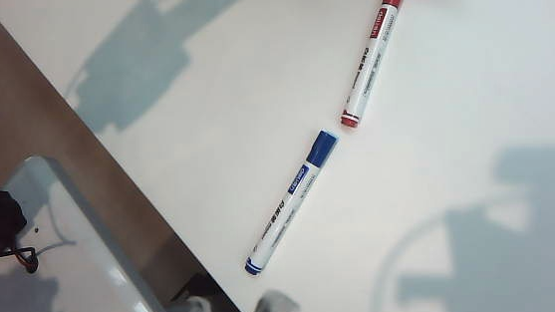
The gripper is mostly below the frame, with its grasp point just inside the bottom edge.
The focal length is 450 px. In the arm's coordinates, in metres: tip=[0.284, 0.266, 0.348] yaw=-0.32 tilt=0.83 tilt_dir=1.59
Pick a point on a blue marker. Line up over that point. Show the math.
Blue marker: pixel (322, 148)
Where the gripper would land: (394, 251)
Offset right in the picture: about -0.057 m
Offset up in the picture: about 0.087 m
Picture right, in the arm's axes = (cos(yaw), sin(yaw)) = (cos(-0.32), sin(-0.32)) = (0.949, -0.315)
Picture up, in the arm's axes = (-sin(yaw), cos(yaw)) = (0.315, 0.949)
Move = offset right * picture right + offset up * picture up = -0.057 * (0.949, -0.315) + 0.087 * (0.315, 0.949) = (-0.027, 0.101) m
New position = tip + move = (0.284, 0.266) + (-0.027, 0.101) = (0.257, 0.367) m
Length of the move = sqrt((-0.027)^2 + 0.101^2) = 0.105 m
Lined up to begin with (within 0.02 m)? 0.105 >= 0.02, so no
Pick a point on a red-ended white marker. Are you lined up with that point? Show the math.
Red-ended white marker: pixel (373, 55)
Where the gripper would land: (394, 251)
Offset right in the picture: about -0.011 m
Offset up in the picture: about 0.169 m
Picture right, in the arm's axes = (cos(yaw), sin(yaw)) = (cos(-0.32), sin(-0.32)) = (0.949, -0.315)
Picture up, in the arm's axes = (-sin(yaw), cos(yaw)) = (0.315, 0.949)
Move = offset right * picture right + offset up * picture up = -0.011 * (0.949, -0.315) + 0.169 * (0.315, 0.949) = (0.043, 0.164) m
New position = tip + move = (0.284, 0.266) + (0.043, 0.164) = (0.327, 0.430) m
Length of the move = sqrt(0.043^2 + 0.164^2) = 0.170 m
Lined up (within 0.02 m)? 0.170 >= 0.02, so no
